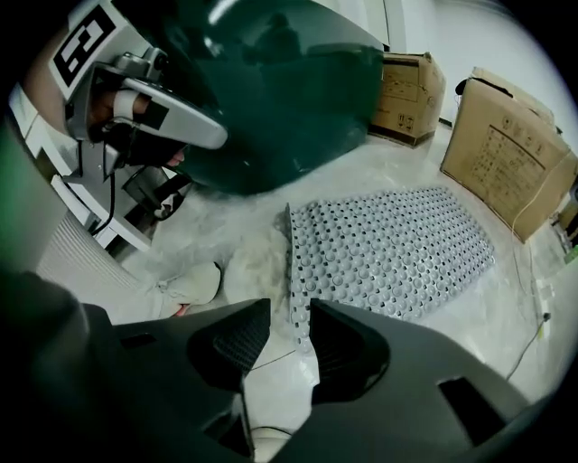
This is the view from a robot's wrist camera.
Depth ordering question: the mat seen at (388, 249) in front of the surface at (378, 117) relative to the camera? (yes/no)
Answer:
yes
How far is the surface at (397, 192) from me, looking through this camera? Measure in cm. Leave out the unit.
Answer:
36.3
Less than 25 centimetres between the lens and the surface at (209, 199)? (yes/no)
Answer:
no
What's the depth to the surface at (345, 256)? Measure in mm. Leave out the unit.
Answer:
279
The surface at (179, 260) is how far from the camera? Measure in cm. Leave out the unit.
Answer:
36.9
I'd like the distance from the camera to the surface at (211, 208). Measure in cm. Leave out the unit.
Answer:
50.1
